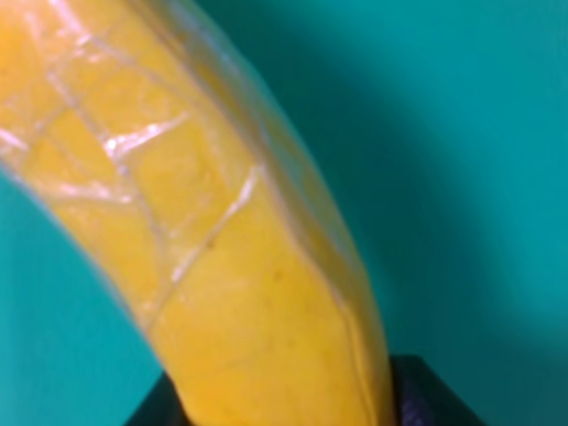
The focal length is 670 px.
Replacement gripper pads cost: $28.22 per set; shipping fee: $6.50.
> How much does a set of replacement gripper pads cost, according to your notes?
A set of replacement gripper pads costs $28.22.
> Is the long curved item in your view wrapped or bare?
Wrapped in clear plastic
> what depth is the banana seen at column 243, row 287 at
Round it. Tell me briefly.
Depth: 0.09 metres.
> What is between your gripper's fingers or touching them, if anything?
A yellow, banana-like object
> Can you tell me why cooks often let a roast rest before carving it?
Resting lets the juices settle back through the meat, so less runs out when it is cut.
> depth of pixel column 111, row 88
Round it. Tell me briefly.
About 0.09 metres from the camera.
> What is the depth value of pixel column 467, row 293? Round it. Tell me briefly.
Close to 0.19 metres.
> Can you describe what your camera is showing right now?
A close, blurry view shows a curved yellow banana-like object in shiny clear plastic over a plain teal surface, with dark gripper tips at the bottom edge.
